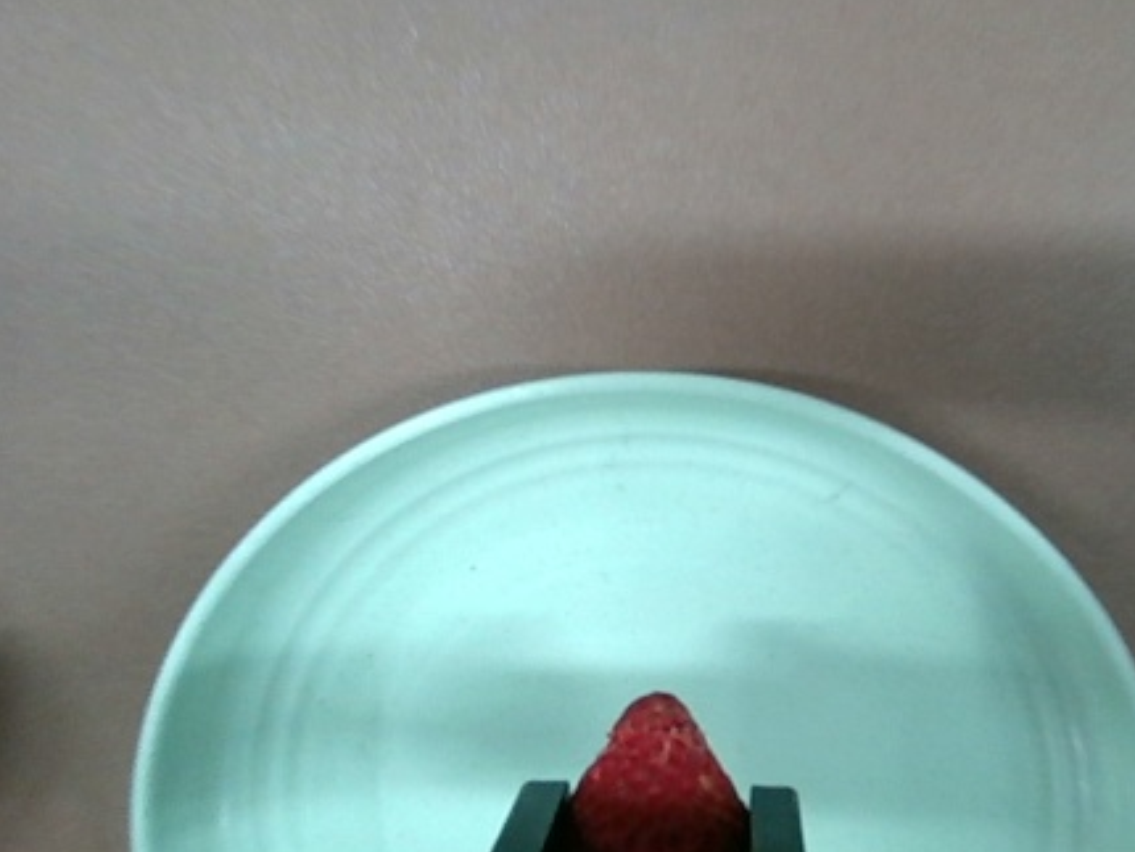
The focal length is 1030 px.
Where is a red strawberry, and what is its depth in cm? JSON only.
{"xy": [653, 805], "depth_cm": 14.6}
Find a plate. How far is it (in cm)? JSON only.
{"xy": [658, 542], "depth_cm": 20.2}
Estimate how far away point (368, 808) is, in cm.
21.3
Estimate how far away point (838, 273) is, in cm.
19.5
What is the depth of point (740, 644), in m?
0.207
